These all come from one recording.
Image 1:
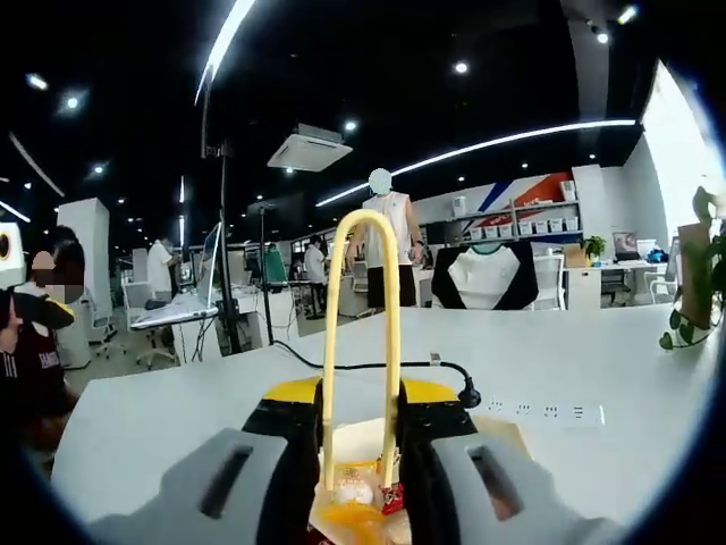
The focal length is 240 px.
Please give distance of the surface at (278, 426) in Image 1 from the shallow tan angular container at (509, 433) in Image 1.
227 mm

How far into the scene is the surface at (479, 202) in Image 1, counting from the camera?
4620 mm

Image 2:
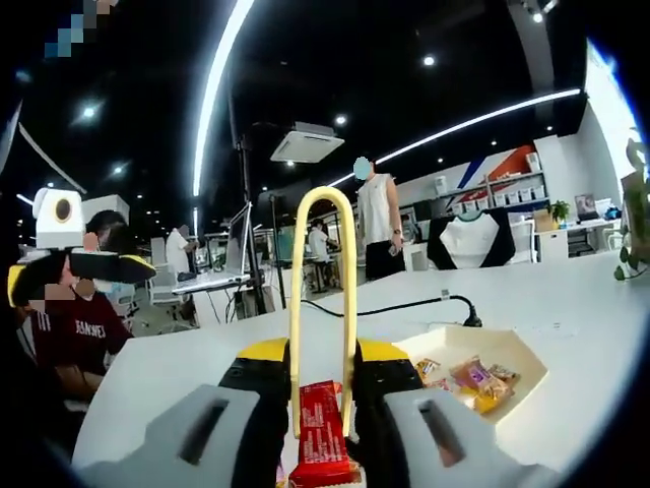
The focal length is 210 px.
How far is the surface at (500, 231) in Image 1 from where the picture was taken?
4088 mm

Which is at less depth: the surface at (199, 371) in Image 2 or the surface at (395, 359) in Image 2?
the surface at (395, 359) in Image 2

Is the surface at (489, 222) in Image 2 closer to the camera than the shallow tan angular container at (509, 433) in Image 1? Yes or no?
no

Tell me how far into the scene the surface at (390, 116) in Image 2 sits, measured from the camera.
2969 mm

